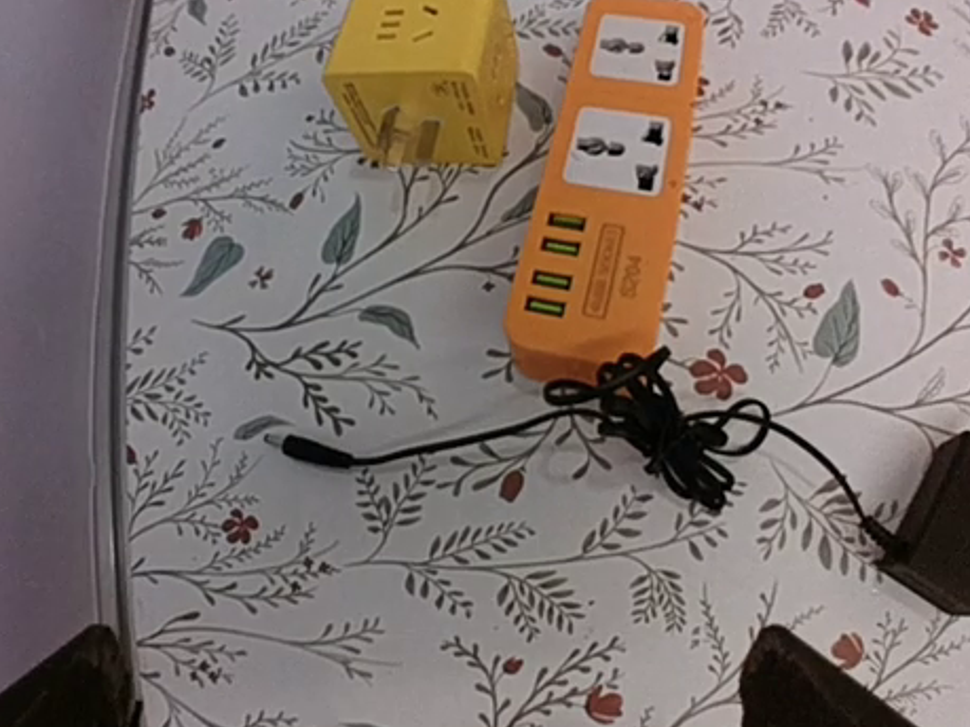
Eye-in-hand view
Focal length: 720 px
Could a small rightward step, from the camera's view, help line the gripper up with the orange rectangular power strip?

yes

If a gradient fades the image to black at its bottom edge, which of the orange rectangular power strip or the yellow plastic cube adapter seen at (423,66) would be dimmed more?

the orange rectangular power strip

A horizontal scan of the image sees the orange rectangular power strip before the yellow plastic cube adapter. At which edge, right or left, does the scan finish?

left

